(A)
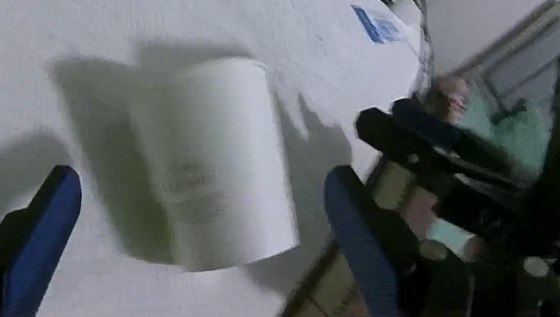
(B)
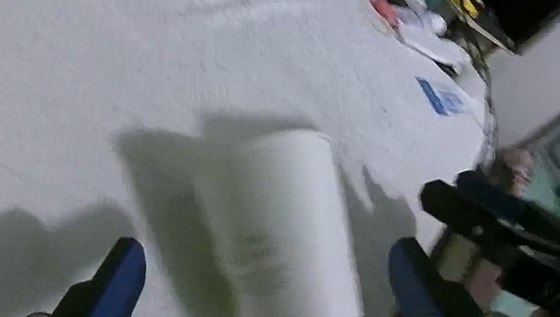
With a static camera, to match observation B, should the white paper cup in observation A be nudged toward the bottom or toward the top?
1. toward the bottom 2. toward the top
1.
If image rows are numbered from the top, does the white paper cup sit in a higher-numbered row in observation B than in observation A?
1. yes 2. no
1.
